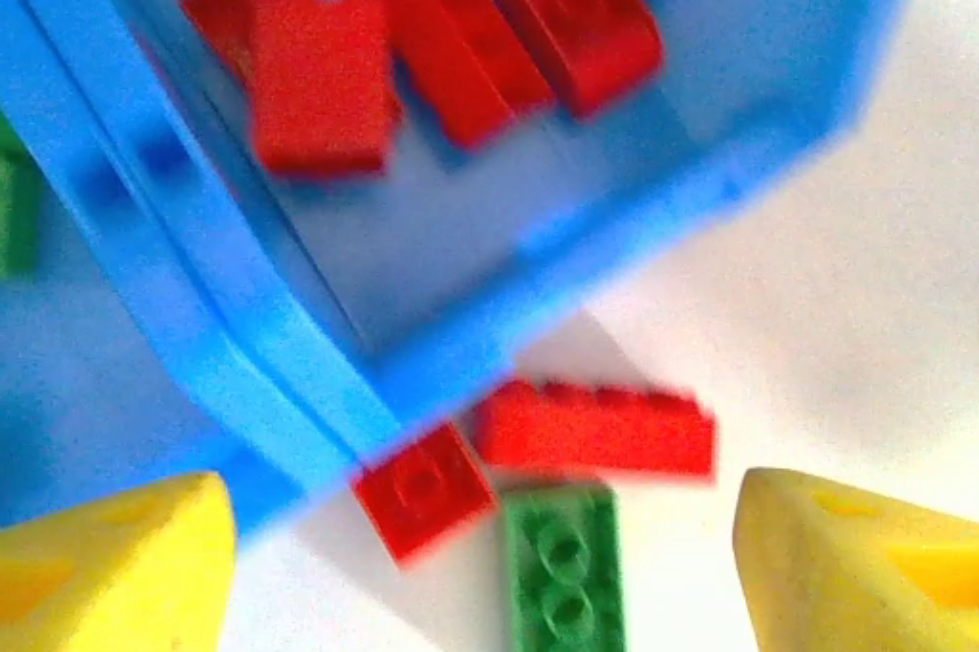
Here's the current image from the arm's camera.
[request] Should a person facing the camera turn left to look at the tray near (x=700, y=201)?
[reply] yes
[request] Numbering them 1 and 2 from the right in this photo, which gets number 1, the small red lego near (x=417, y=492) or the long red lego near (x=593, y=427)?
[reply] the long red lego
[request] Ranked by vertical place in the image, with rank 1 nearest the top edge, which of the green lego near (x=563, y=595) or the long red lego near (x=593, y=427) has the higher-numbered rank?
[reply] the green lego
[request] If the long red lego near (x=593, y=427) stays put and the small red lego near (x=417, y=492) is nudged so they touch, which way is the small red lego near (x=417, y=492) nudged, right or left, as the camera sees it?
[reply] right
